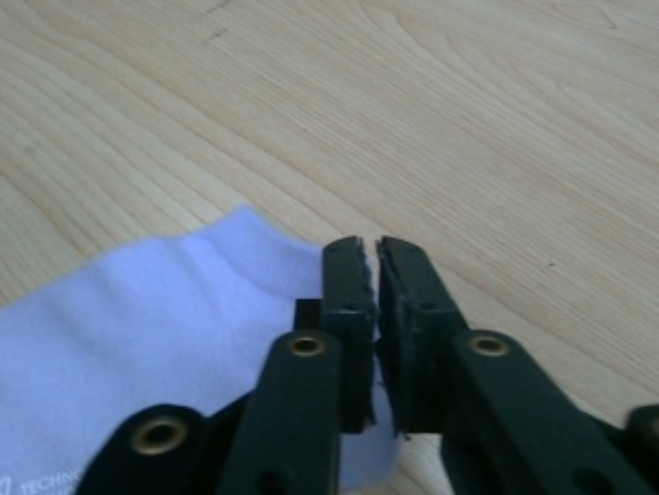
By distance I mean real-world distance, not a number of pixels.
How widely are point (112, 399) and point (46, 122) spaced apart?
0.481ft

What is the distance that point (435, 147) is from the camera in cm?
16.9

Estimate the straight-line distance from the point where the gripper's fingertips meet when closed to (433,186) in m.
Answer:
0.061

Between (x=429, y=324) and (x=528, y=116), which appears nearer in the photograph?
(x=429, y=324)

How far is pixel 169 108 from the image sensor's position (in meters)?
0.193

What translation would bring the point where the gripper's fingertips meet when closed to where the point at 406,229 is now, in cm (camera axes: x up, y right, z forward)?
(1.2, 1.7, 3.8)

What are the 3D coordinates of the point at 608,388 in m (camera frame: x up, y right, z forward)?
(-0.038, 0.074, 0.118)

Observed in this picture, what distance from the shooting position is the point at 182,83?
20.2 centimetres

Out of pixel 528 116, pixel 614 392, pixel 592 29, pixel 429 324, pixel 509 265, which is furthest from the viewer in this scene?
pixel 592 29

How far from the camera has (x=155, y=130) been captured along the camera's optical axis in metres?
0.187

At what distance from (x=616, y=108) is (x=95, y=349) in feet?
0.669

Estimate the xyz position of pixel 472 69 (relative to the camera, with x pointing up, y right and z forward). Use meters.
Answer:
(0.076, 0.061, 0.191)

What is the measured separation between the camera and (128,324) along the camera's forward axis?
0.137 m

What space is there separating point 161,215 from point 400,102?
0.342 ft

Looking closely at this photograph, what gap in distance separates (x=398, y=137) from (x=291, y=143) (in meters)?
0.042

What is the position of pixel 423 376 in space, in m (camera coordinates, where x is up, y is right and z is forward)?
(-0.022, 0.016, 0.077)

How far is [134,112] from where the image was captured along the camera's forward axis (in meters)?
0.194

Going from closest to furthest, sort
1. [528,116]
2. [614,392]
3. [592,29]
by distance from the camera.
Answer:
[614,392], [528,116], [592,29]

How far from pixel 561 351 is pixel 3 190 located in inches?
8.14

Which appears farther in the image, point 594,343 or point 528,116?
point 528,116

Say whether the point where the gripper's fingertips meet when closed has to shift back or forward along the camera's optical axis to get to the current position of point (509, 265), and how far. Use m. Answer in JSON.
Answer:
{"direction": "forward", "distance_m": 0.028}

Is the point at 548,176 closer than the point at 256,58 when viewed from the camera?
Yes

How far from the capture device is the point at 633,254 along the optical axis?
138 mm

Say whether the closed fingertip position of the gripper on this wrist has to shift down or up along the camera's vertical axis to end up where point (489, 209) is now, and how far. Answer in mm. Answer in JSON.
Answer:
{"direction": "up", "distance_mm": 19}

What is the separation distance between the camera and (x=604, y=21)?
0.661ft

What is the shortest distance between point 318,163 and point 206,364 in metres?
0.087

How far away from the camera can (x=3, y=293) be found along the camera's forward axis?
5.88 inches
